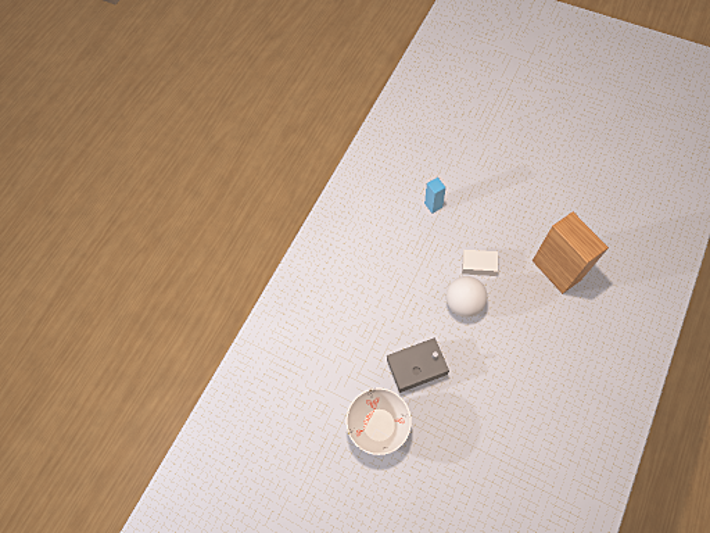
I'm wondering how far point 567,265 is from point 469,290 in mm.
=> 133
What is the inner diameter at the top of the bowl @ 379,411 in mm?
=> 79
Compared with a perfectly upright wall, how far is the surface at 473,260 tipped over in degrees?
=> 90
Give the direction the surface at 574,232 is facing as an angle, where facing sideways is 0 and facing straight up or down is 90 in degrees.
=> 90
